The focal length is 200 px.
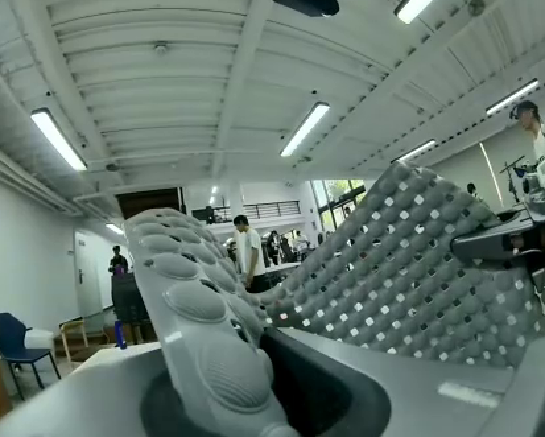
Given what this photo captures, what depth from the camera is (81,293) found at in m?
2.999

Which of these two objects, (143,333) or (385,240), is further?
(143,333)

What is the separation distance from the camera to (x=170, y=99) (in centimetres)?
190.1

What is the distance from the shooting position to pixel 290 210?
5278 mm

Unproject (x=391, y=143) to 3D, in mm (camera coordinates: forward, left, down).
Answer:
(4034, -2674, -1712)

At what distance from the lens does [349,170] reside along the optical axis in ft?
16.132

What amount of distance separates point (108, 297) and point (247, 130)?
526.0 centimetres

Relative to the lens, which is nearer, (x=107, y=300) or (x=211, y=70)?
(x=211, y=70)

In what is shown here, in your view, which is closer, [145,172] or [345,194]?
[145,172]

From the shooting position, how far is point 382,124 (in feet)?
10.670

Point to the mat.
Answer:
[203,329]

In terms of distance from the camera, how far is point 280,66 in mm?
1840

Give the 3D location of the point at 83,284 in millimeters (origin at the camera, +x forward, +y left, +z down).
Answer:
(3156, 4090, 1393)

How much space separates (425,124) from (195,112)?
4.212 metres

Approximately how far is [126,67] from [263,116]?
175.9 centimetres

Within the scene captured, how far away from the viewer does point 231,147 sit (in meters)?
3.171

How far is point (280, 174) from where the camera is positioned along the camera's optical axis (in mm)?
4239

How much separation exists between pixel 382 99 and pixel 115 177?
4.176 meters
